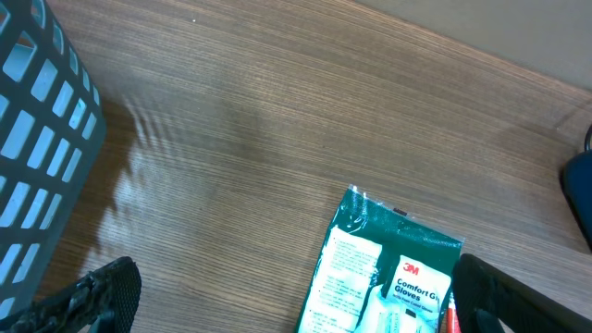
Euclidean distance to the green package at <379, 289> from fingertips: 22 cm
